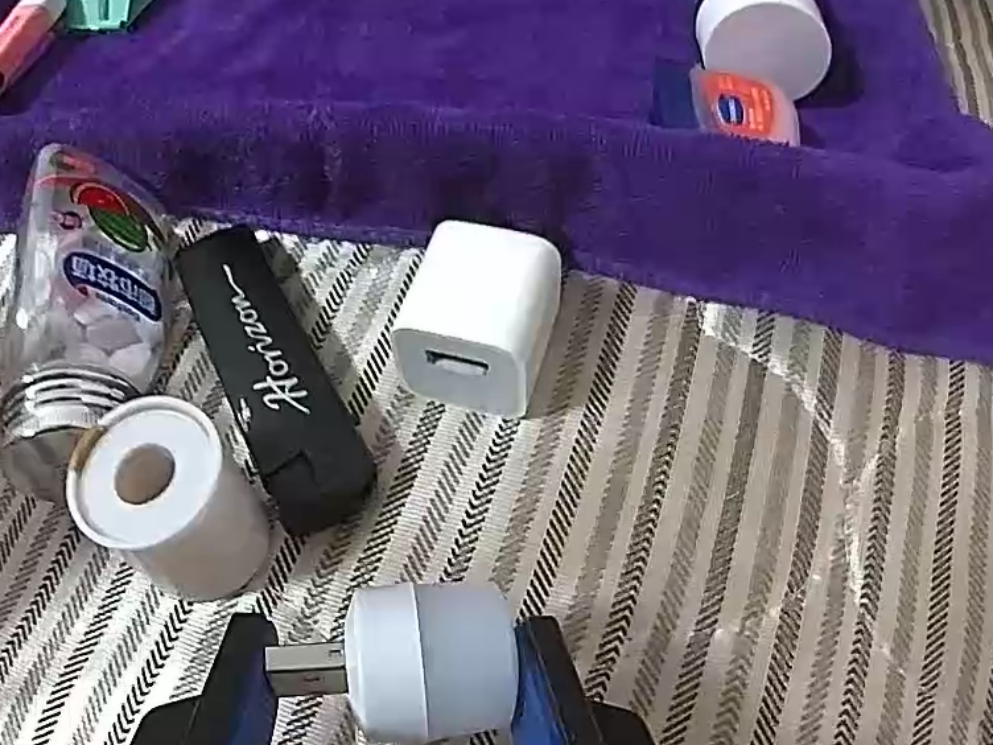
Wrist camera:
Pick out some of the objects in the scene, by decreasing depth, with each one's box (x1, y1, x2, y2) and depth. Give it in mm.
white USB charger: [391, 221, 561, 419]; 148 mm
white paper roll: [66, 396, 272, 600]; 139 mm
white USB charger: [264, 583, 519, 744]; 104 mm

